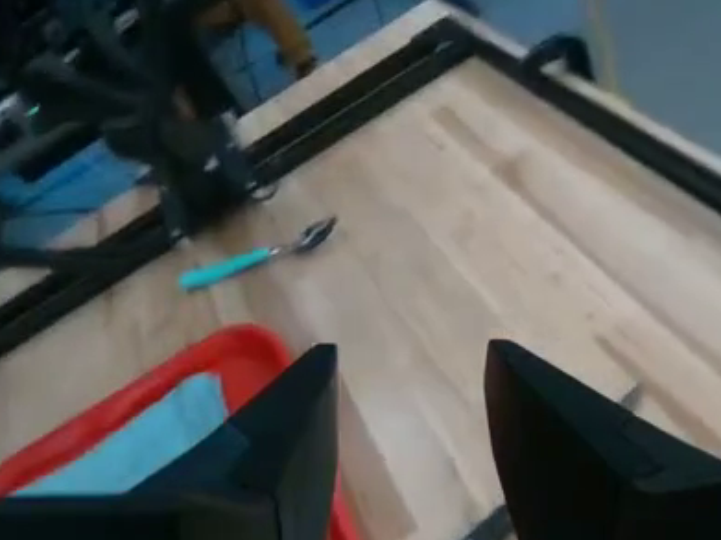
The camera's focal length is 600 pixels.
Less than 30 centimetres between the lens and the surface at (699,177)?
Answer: nope
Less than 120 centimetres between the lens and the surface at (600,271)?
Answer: yep
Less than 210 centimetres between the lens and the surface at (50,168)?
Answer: yep
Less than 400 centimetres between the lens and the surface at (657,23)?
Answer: yep
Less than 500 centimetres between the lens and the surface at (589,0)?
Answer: yep
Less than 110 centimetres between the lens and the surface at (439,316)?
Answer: yep
